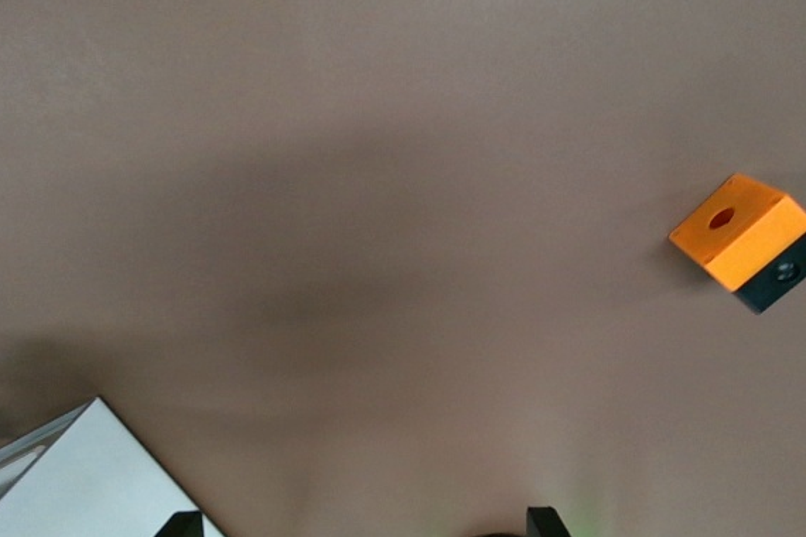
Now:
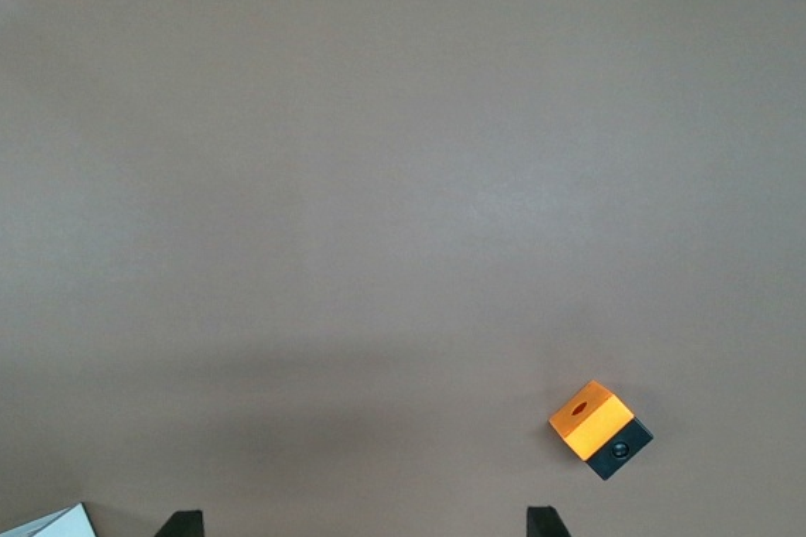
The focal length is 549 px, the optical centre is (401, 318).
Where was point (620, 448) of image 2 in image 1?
[784, 270]
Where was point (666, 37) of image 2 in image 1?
out of view
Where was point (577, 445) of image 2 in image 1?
[723, 274]
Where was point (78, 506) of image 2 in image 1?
[96, 400]
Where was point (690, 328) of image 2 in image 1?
out of view
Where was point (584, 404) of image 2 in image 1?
[730, 212]
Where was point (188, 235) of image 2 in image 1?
[119, 27]
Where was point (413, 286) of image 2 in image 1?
[468, 61]
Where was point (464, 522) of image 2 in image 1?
[555, 371]
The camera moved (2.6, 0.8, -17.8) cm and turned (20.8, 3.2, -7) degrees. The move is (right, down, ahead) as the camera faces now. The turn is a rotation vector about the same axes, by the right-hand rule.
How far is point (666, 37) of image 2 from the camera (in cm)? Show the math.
Match in image 1: out of view, so can't triangulate
Depth ≈ 59.9 cm
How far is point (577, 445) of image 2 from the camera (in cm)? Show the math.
Match in image 1: (723, 274)
Lens distortion: small
Corrected for the turn = (723, 274) rotated by (-20.8, -3.2, 7) degrees = (688, 515)
Disparity in x = 688 − 577 = 111 px
Pixels from centre = 688 − 401 = 287 px
Depth = (focal length × move right − pixels from centre × move ahead) ÷ disparity = (549 × 2.6 − 287 × (-17.8)) ÷ 111 = (1427.4 − (-5108.6)) ÷ 111 = 6536 ÷ 111 = 58.9 cm
